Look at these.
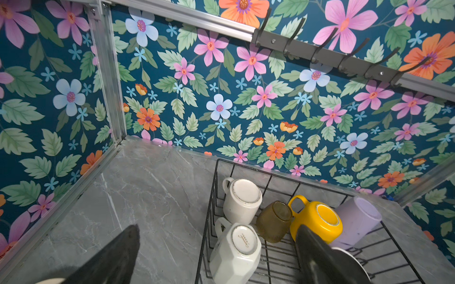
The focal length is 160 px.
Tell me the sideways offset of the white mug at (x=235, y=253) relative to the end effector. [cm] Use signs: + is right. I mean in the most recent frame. +3.1
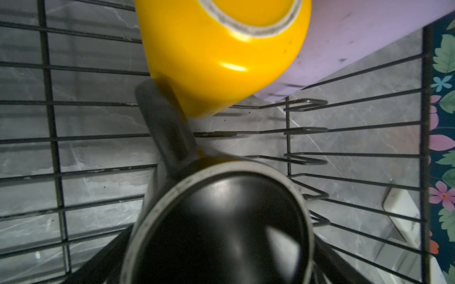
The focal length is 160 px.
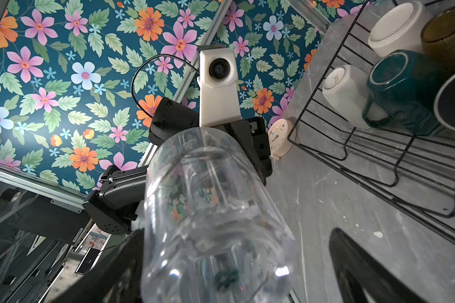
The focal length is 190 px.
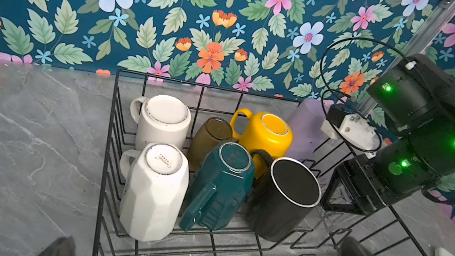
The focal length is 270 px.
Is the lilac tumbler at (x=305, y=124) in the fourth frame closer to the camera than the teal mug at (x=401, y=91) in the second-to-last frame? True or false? False.
